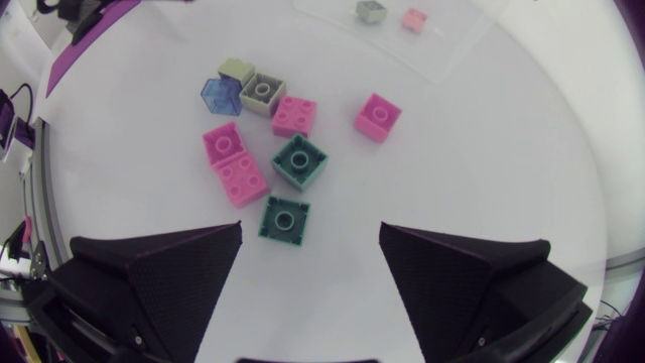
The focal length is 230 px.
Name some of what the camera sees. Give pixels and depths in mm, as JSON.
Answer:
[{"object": "dark green brick", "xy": [285, 219], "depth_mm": 162}]

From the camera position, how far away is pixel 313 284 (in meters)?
0.16

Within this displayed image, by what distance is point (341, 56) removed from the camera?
0.24m

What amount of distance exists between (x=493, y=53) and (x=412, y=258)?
0.42 metres

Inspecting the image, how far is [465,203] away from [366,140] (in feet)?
0.38

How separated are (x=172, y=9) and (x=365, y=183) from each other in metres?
0.44

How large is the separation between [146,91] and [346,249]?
0.29m

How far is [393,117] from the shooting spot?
19.0 centimetres

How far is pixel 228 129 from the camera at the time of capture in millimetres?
180

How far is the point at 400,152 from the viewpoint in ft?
0.66

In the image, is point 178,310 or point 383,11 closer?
point 178,310

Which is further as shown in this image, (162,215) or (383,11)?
(383,11)

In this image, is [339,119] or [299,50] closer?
[339,119]

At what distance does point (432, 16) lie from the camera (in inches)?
11.43

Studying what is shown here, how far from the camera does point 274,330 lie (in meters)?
0.15

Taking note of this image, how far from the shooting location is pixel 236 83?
0.19 metres

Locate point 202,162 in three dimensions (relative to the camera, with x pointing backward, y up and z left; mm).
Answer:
(-190, 6, 101)

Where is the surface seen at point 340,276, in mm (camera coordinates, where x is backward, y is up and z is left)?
(-164, -83, -21)
